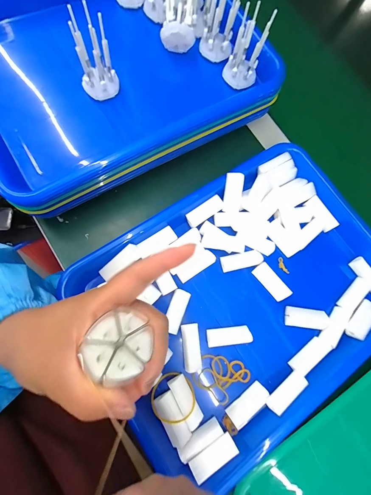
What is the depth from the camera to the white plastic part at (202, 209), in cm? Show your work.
Opposite edges: (188, 222), (221, 199)
Real size across the view ≈ 4.8 cm
Apparent size = √((221 - 188)² + (222 - 199)²) = 40 px
Focal length ≈ 250 px
Depth = focal length × real size / apparent size = 250 × 4.8 / 40 = 30.0 cm
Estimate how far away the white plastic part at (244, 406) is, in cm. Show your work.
Opposite edges: (265, 388), (231, 421)
Real size across the view ≈ 4.8 cm
Apparent size = √((265 - 231)² + (421 - 388)²) = 47 px
Depth = focal length × real size / apparent size = 250 × 4.8 / 47 = 25.5 cm
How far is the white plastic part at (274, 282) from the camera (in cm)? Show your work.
Opposite edges: (257, 266), (286, 298)
Real size across the view ≈ 5.0 cm
Apparent size = √((286 - 257)² + (298 - 266)²) = 43 px
Depth = focal length × real size / apparent size = 250 × 5.0 / 43 = 29.1 cm
